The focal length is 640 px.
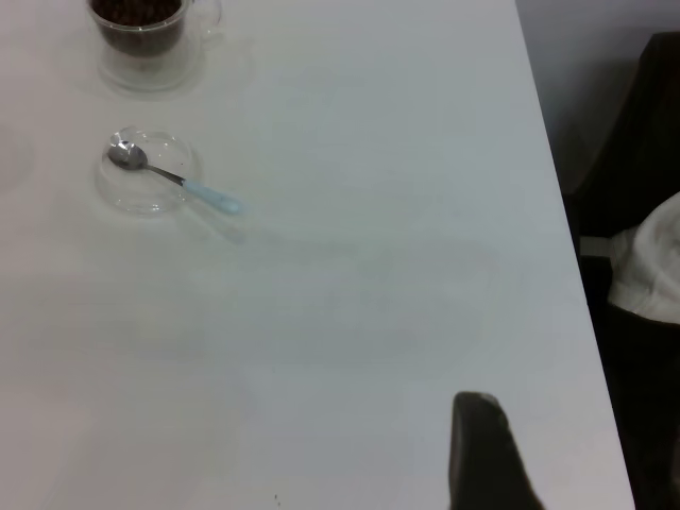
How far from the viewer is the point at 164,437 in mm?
447

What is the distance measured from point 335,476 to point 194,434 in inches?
3.99

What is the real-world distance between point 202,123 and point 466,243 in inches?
10.26

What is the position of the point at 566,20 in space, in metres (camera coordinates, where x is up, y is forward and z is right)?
(0.325, 0.881, 0.314)

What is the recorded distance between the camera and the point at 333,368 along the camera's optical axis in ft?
1.59

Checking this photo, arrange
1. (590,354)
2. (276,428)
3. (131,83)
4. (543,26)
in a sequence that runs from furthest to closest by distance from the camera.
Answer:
1. (543,26)
2. (131,83)
3. (590,354)
4. (276,428)

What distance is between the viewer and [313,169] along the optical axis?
577 mm

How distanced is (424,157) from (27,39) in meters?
0.39

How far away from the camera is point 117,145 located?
0.56 meters

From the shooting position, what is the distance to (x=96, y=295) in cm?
49.3

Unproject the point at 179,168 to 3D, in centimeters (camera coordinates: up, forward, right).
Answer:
(8.0, 56.1, -13.4)

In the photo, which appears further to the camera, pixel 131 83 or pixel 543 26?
pixel 543 26

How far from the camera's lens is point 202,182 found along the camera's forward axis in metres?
0.56

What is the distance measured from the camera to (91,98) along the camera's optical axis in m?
0.59

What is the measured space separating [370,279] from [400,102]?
20.1 cm

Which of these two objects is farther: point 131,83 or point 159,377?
point 131,83

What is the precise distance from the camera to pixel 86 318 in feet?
1.59

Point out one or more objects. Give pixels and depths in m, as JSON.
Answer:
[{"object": "white cloth", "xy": [648, 266], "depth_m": 0.827}, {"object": "spoon", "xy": [213, 199], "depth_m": 0.548}]
